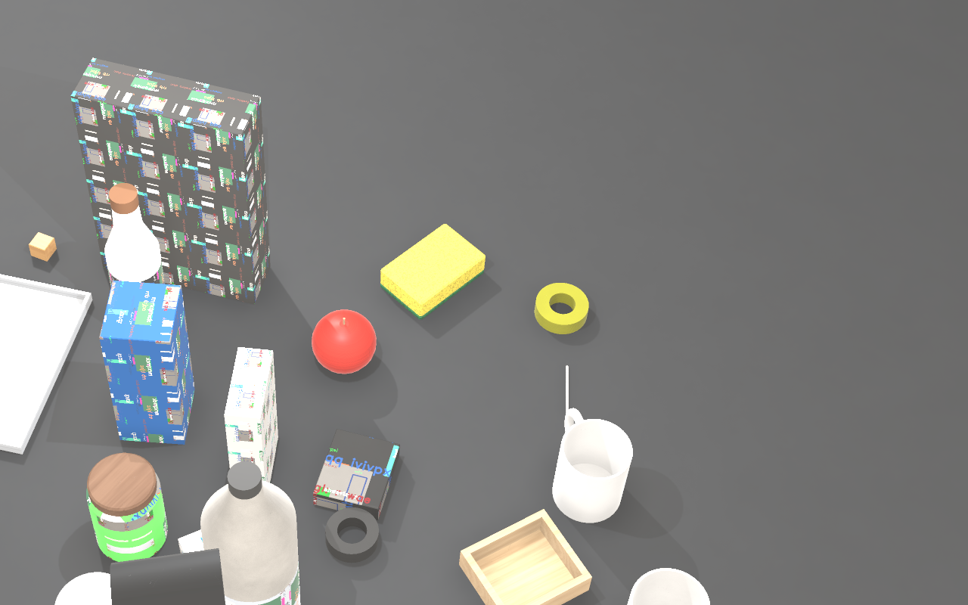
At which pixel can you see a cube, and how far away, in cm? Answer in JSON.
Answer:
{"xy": [42, 246], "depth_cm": 193.5}

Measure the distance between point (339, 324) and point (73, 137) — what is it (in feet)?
1.630

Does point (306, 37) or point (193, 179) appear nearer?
point (193, 179)

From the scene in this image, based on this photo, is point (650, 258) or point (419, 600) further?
point (650, 258)

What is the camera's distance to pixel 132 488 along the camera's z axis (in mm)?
1639

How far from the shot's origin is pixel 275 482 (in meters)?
1.784

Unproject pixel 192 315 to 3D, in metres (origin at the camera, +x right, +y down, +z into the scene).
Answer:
(-0.347, 0.016, 1.916)

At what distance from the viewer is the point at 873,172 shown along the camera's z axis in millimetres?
2136

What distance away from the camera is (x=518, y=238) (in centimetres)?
202.4

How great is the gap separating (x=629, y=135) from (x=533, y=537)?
63.1 centimetres

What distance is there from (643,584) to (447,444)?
30.4 centimetres

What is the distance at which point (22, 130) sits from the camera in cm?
207.8

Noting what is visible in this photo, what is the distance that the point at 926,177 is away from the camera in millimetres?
2138

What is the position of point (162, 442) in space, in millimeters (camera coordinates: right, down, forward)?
(-360, 157, 1803)

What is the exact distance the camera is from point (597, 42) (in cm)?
225.3

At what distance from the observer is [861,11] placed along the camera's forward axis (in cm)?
233.1

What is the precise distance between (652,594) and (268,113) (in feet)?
2.787

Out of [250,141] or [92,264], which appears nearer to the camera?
[250,141]
